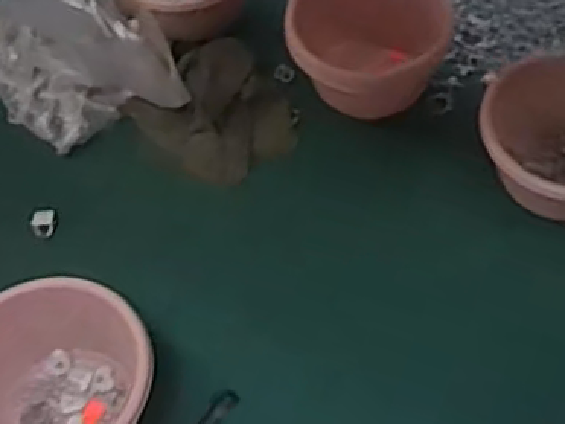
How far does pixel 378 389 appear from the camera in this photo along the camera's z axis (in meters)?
0.826

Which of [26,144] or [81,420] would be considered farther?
[26,144]

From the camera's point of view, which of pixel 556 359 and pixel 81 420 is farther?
pixel 556 359

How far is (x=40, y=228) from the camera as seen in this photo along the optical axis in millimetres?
804

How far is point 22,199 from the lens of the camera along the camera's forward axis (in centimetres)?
82.0

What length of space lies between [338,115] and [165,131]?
0.531 ft

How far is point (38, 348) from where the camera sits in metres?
0.671

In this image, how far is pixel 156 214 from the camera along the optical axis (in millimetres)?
810

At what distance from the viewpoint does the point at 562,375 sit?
2.634ft

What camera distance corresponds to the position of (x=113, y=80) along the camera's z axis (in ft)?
2.706

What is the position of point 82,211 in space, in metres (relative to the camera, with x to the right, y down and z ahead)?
(-0.174, -0.002, 0.814)

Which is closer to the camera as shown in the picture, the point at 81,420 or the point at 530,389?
the point at 81,420

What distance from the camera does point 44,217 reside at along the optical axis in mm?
809

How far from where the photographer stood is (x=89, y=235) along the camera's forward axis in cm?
80.5

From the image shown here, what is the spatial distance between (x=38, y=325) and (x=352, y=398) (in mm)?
289

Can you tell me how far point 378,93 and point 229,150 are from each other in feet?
0.476

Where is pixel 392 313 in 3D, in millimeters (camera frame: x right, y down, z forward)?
(101, 92, 843)

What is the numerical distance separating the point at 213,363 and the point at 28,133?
0.895ft

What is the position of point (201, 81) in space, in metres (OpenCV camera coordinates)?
(-0.073, -0.119, 0.830)

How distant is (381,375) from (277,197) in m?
0.185

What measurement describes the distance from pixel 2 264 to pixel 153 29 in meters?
0.247
